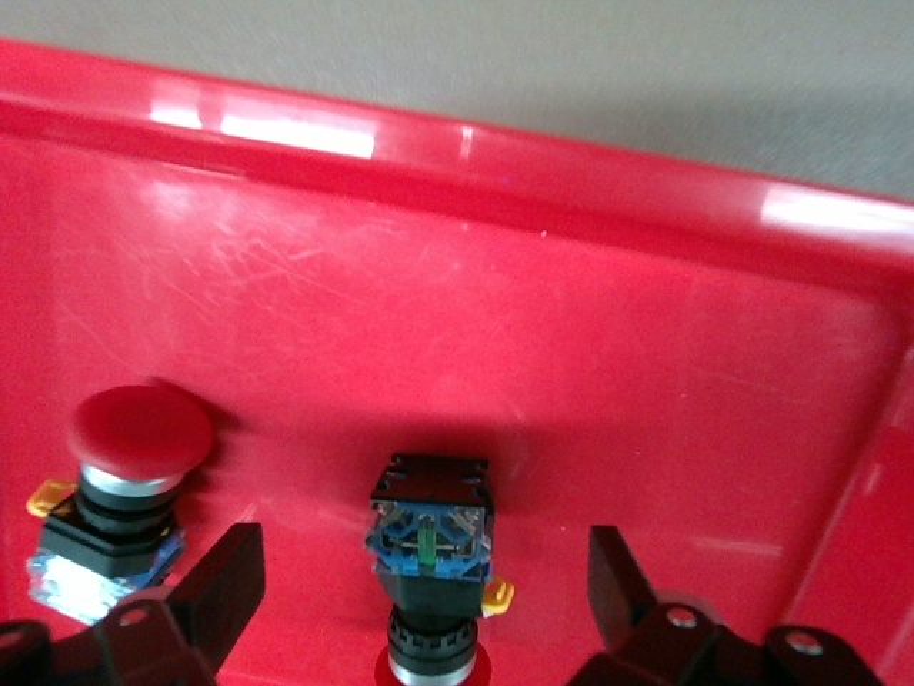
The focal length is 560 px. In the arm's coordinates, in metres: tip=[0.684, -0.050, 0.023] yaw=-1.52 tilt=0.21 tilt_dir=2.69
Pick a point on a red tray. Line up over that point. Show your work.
Red tray: at (667, 342)
Going straight down, the gripper lands at: (426, 558)
Error right in the image ≈ 0.070 m
Error up in the image ≈ 0.062 m
Image right, in the arm's axes = (cos(yaw), sin(yaw)) = (cos(-1.52), sin(-1.52)) = (0.051, -0.999)
Image up, in the arm's axes = (-sin(yaw), cos(yaw)) = (0.999, 0.051)
Move = error right × image right + error up × image up = 0.070 × (0.051, -0.999) + 0.062 × (0.999, 0.051) = (0.066, -0.067) m
Target = tip + move = (0.684, -0.050) + (0.066, -0.067) = (0.750, -0.117) m
Distance to move = √(0.066² + (-0.067)²) = 0.094 m
Lined up before moving (within 0.02 m)? 0.094 ≥ 0.02, so no
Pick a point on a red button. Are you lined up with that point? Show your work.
Red button: at (134, 432)
Going straight down, the gripper lands at: (426, 558)
Error right in the image ≈ -0.086 m
Error up in the image ≈ 0.038 m
Image right, in the arm's axes = (cos(yaw), sin(yaw)) = (cos(-1.52), sin(-1.52)) = (0.051, -0.999)
Image up, in the arm's axes = (-sin(yaw), cos(yaw)) = (0.999, 0.051)
Move = error right × image right + error up × image up = -0.086 × (0.051, -0.999) + 0.038 × (0.999, 0.051) = (0.034, 0.088) m
Target = tip + move = (0.684, -0.050) + (0.034, 0.088) = (0.718, 0.038) m
Distance to move = √(0.034² + 0.088²) = 0.094 m
Lined up (within 0.02 m)? 0.094 ≥ 0.02, so no
